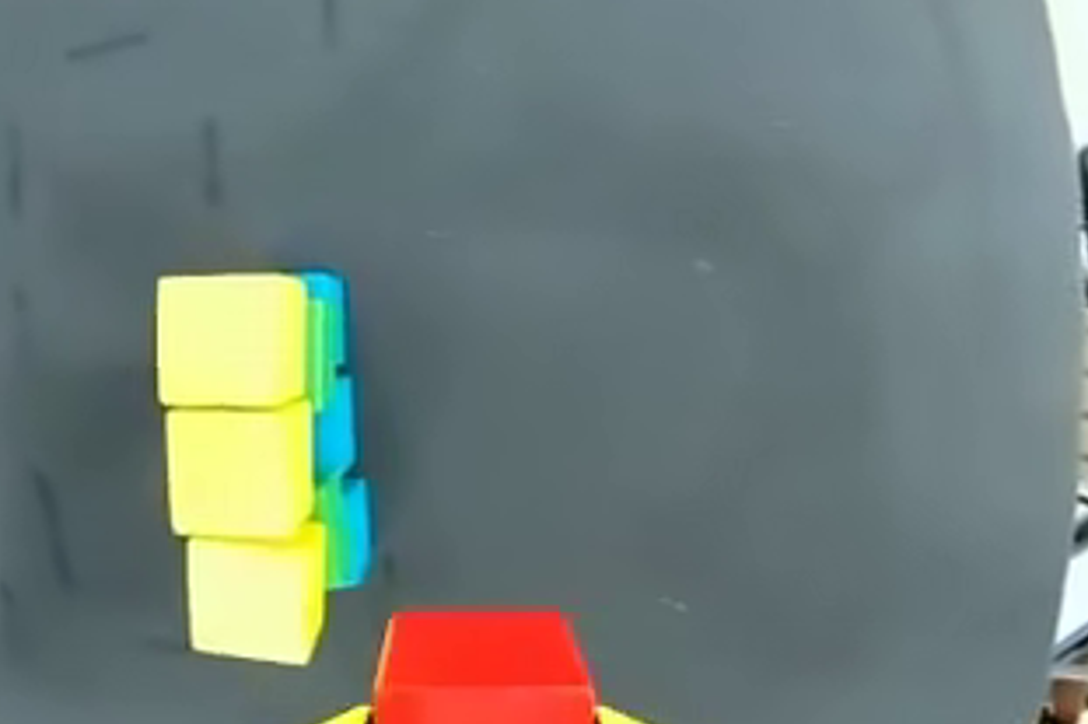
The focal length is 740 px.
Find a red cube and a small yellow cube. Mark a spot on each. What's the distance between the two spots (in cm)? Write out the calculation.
Red cube: pixel (484, 704), depth ~ 9.4 cm
Small yellow cube: pixel (243, 466), depth ~ 16.6 cm
Gap in the image plane ~ 6.3 cm
Depth gap = 16.6 - 9.4 = 7.2 cm
Straight-line distance = sqrt(gap in the image plane**2 + depth gap**2) = sqrt(6.3**2 + 7.2**2) = 9.6 cm
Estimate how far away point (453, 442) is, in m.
0.26
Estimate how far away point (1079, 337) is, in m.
0.27
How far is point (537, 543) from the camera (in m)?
0.27
